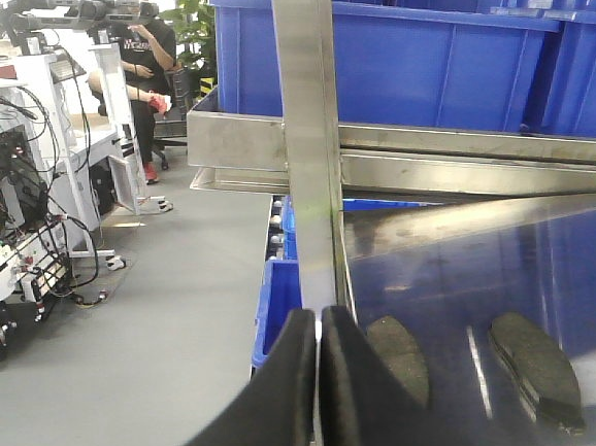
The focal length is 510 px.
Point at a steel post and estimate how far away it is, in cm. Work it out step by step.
Position in the image: (306, 144)
Opposite edges: (287, 152), (340, 149)
Size in the image = sqrt((340 - 287)**2 + (152 - 149)**2) = 53 px
Actual size ~ 6.4 cm
Distance = focal length * actual size / size in the image = 510 * 6.4 / 53 = 61.6 cm
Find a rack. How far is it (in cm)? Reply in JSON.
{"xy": [465, 155], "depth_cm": 66.7}
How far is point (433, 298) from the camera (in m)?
0.44
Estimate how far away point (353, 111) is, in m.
0.72
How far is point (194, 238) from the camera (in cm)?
239.0
